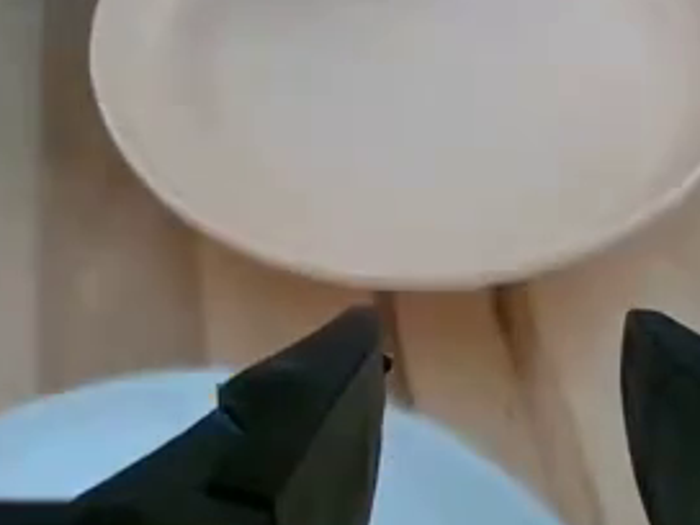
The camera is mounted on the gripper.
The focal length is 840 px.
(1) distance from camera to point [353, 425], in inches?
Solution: 3.5 inches
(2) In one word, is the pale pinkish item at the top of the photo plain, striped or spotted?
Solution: Plain
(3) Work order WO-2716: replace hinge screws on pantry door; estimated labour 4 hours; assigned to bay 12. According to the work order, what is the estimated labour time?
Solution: The estimated labour time is 4 hours.
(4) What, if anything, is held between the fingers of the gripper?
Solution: Nothing
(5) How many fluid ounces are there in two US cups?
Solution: 16 US fluid ounces
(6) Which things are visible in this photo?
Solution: The photo shows a pale peach plate, a light blue rounded object resembling a plate, a wooden surface and two dark gripper fingers.
